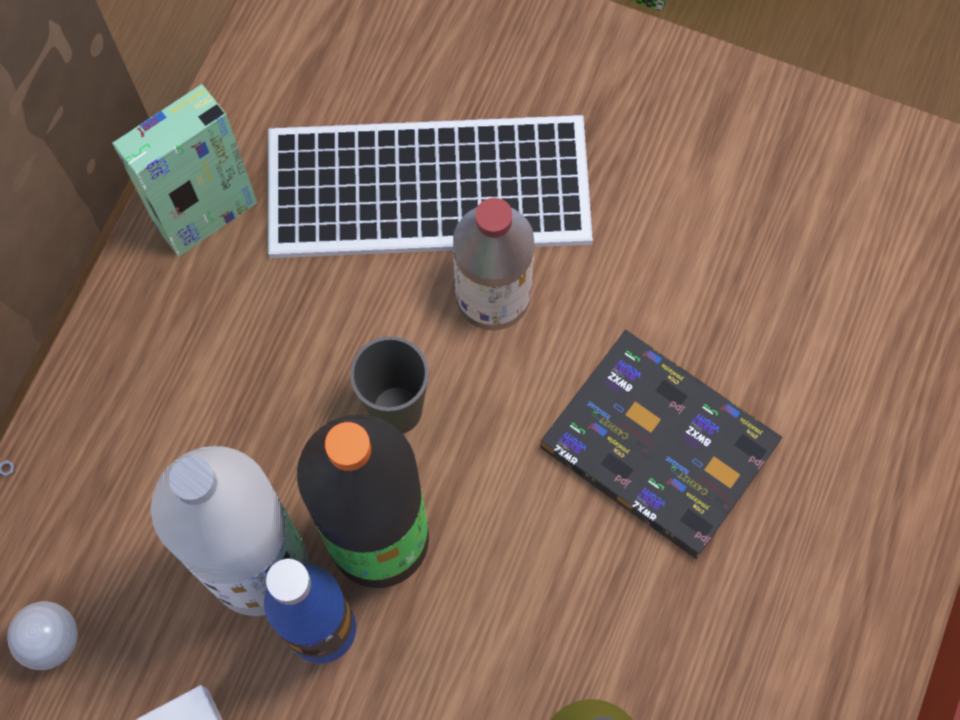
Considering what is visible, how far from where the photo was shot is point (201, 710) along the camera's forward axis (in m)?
1.230

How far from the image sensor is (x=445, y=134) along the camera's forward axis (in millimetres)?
1419

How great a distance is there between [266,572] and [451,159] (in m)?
0.457

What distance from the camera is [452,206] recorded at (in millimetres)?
1395

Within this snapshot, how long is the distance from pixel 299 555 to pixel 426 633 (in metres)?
0.134

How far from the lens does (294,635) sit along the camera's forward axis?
1141 mm

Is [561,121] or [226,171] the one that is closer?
[226,171]

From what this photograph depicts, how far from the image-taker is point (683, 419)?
4.329 feet

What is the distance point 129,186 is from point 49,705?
47.35 inches

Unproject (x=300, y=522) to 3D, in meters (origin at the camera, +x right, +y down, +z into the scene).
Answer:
(-0.158, 0.143, 1.317)

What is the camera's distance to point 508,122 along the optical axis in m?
1.426

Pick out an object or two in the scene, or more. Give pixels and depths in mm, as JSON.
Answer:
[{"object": "keyboard", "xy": [422, 183], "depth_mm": 1403}, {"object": "bottle", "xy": [493, 265], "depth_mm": 1244}]

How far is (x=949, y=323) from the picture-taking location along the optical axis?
4.505ft

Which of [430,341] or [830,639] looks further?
[430,341]

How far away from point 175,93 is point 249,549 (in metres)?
1.444

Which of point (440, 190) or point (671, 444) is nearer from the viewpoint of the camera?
point (671, 444)

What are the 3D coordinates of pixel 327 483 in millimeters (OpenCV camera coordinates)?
(-107, 87, 1052)

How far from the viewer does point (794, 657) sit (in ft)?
4.189
